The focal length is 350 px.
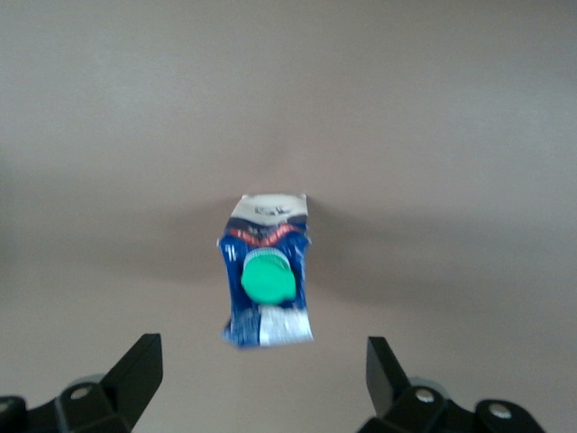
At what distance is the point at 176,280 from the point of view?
0.435 metres

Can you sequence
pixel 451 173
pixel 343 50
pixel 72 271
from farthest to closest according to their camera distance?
pixel 72 271 → pixel 451 173 → pixel 343 50

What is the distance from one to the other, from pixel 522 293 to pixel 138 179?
0.487m

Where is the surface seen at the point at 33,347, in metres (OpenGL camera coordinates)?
(-0.342, -0.173, -0.460)

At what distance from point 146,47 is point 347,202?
28.3 cm

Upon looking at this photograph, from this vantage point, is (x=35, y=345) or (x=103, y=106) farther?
(x=35, y=345)

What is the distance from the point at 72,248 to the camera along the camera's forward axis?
430 millimetres

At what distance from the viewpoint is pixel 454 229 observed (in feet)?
1.356

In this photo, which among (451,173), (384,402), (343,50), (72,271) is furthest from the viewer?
(72,271)

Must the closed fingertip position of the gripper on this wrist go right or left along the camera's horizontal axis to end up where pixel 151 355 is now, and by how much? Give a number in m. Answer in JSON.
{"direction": "left", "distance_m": 0.045}

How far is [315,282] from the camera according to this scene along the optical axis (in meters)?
0.431

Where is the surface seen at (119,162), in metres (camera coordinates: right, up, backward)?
(-0.201, 0.064, -0.406)

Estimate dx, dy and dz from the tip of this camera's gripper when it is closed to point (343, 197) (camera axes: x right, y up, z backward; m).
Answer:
(0.073, 0.084, -0.245)

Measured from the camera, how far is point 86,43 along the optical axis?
380 millimetres

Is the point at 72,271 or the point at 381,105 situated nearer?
the point at 381,105

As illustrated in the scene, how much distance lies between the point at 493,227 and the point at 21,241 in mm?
576

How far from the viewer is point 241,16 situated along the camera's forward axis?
37.1 centimetres

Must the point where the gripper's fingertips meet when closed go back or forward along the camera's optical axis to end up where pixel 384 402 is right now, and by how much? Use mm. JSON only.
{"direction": "back", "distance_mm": 44}

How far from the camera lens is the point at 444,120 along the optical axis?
388 mm

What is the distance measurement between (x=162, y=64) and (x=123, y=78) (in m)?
0.048

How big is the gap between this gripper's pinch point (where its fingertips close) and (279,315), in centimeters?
6.5

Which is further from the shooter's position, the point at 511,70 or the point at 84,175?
the point at 84,175

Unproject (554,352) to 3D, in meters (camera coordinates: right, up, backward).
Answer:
(0.337, -0.172, -0.443)

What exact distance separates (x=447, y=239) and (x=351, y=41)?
0.828ft

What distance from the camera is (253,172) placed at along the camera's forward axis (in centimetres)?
40.5

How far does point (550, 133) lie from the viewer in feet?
1.274

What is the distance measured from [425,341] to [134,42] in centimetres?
49.5
